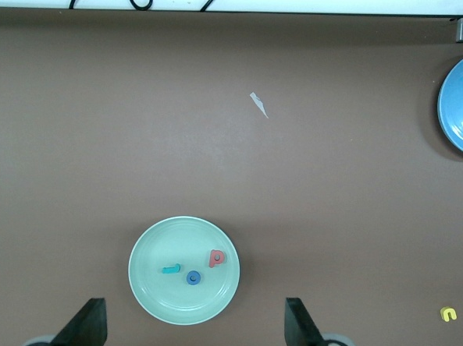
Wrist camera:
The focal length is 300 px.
<question>please estimate depth for the round pale mint-green plate at (183, 241)</question>
<answer>~55.7 cm</answer>
<question>How far is the round pale mint-green plate at (183, 241) laterally from where the fingertips are?</question>
<answer>5.0 cm left</answer>
